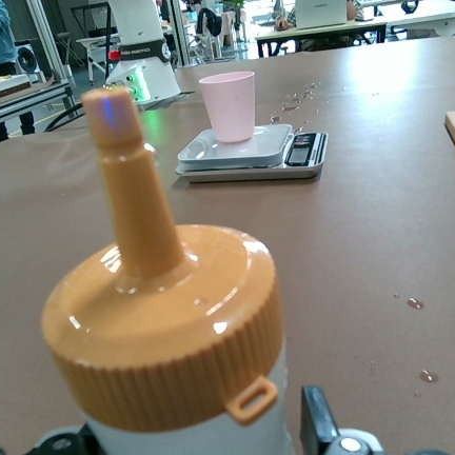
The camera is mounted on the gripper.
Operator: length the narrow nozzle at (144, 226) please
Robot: 1.4in
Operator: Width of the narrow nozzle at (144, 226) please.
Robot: 0.4in
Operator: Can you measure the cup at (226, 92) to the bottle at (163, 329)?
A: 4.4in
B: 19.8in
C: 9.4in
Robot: B
